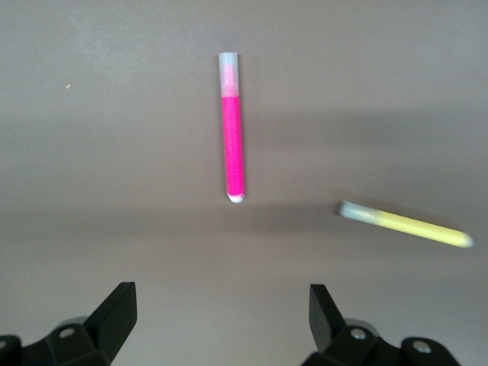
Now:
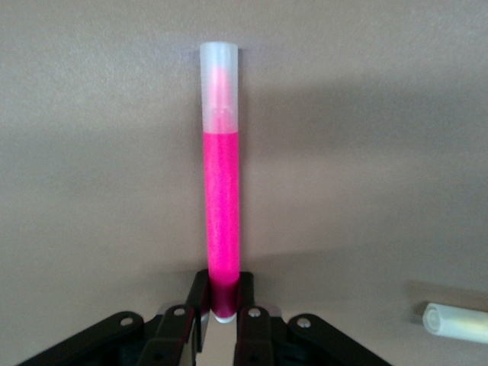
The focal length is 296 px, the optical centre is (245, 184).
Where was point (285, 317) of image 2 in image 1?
[266, 205]
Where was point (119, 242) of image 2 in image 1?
[181, 153]
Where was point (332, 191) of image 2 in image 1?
[297, 134]
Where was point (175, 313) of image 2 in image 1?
on the gripper
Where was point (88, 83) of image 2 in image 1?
[179, 65]
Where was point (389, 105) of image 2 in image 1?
[327, 92]
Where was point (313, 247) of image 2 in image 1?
[285, 164]
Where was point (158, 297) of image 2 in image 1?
[198, 188]
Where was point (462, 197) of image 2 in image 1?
[361, 143]
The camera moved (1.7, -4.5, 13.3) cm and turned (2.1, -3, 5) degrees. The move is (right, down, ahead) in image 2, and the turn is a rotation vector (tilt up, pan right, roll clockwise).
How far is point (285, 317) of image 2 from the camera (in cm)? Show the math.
In image 1: (266, 205)
Lens distortion: small
Without the rotation = (266, 205) rotated by (-2.1, 3, -5) degrees = (284, 213)
Parallax in y = 213 − 317 = -104 px
Pixels from centre = 213 − 184 = 29 px
Depth = (focal length × move down − pixels from centre × move ahead) / parallax = (296 × (-4.5) − 29 × 13.3) / (-104) = (-1332 − 385.7) / (-104) = -1717.7 / (-104) = 16.5 cm
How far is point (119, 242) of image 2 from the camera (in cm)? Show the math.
In image 1: (181, 153)
Lens distortion: small
Without the rotation = (181, 153) rotated by (-2.1, 3, -5) degrees = (195, 169)
Parallax in x = 195 − 119 = 76 px
Pixels from centre = 195 − 245 = -50 px
Depth = (focal length × move right − pixels from centre × move ahead) / parallax = (296 × 1.7 − (-50) × 13.3) / 76 = (503.2 − (-665)) / 76 = 1168.2 / 76 = 15.4 cm
